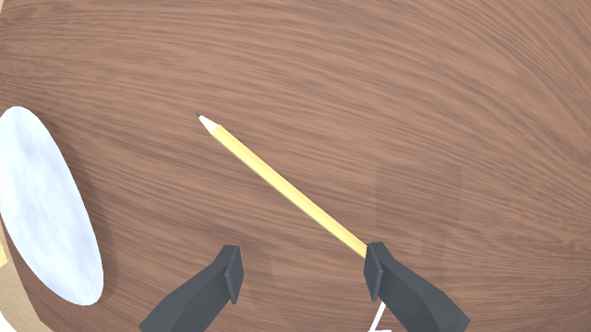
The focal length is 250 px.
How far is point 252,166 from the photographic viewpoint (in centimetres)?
12.8

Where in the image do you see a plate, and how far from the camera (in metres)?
(45, 210), 0.149 metres

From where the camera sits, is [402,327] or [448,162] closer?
[448,162]

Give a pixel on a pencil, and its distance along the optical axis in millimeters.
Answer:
[283, 185], 130 millimeters

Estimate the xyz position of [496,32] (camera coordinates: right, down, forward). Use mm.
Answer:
(126, -84, 108)

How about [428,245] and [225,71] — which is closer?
[225,71]

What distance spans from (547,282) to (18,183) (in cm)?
56.9

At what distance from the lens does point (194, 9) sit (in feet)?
0.373

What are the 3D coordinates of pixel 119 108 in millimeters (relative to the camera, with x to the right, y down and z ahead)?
(-109, -36, 129)

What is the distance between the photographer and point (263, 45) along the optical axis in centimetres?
11.9

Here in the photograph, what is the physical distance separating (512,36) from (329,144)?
14.8 cm

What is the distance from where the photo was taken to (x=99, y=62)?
12.1cm

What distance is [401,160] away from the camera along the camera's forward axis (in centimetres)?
13.2

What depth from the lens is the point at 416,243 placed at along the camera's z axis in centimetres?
14.5

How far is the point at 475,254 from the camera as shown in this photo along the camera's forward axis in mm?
148

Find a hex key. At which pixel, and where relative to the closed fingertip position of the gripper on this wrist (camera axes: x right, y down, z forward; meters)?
[378, 319], offset (0.057, 0.062, 0.025)

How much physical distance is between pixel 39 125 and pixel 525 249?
1.330 ft

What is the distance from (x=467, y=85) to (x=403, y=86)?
0.044 metres

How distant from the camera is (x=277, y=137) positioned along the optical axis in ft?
0.430
